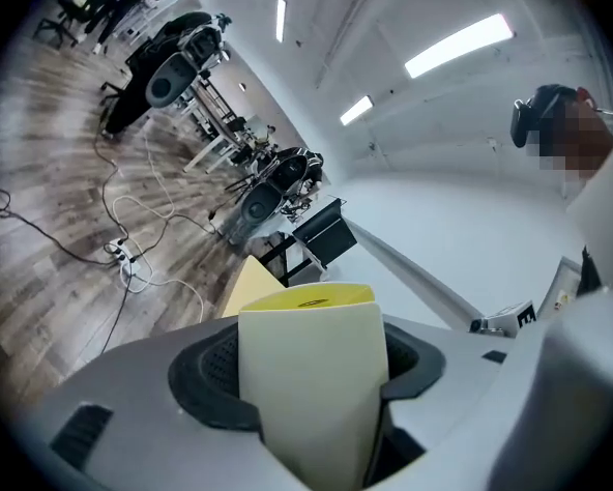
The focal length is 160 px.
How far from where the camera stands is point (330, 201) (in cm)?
332.7

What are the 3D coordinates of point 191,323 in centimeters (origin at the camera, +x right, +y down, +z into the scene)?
(-70.2, 48.5, 78.4)

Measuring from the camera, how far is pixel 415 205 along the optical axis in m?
1.749

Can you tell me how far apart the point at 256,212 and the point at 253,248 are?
90.1 centimetres

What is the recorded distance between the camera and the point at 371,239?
6.700ft

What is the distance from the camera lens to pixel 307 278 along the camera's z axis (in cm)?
225.2

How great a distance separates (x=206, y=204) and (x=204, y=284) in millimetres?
1171

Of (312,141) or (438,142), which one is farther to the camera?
(312,141)

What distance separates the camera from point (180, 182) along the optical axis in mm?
1444

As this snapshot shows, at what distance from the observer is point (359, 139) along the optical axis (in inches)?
135.14

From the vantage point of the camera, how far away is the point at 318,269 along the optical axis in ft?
7.327

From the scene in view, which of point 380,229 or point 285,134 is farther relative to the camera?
point 285,134

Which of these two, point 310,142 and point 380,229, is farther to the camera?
point 310,142

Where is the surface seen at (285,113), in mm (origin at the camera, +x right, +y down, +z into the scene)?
(-607, -3654, 3497)

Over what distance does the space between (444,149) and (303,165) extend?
211.7cm

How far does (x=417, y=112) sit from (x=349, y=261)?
2594 millimetres

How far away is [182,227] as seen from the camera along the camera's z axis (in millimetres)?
1189

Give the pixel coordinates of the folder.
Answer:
(311,386)
